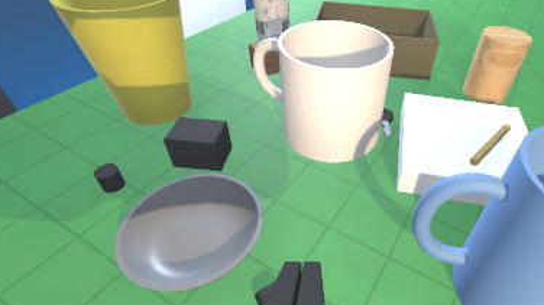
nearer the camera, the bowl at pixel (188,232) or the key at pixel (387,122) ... bowl
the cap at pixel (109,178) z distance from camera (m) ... 0.27
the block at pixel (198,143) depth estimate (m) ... 0.27
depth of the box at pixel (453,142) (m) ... 0.25
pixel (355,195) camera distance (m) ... 0.25
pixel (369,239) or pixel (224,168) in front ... pixel (369,239)
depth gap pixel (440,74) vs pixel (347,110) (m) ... 0.13
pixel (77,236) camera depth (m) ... 0.25
